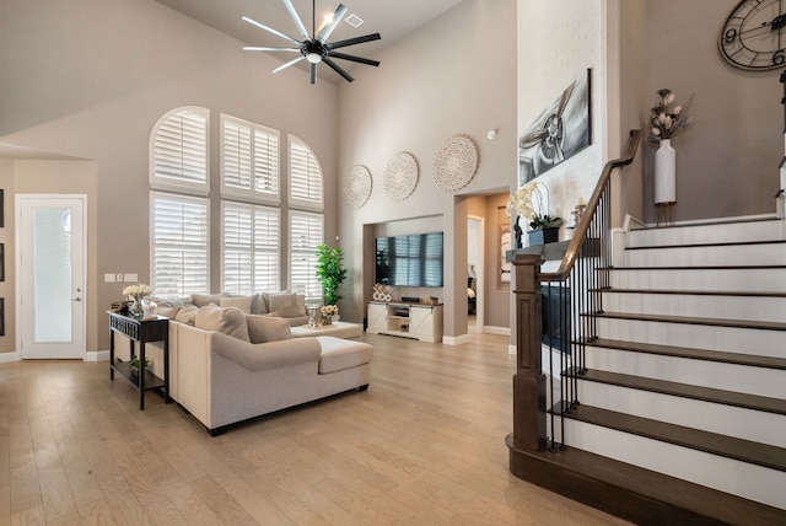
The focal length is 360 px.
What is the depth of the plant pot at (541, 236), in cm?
430.5
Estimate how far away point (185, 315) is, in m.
3.669
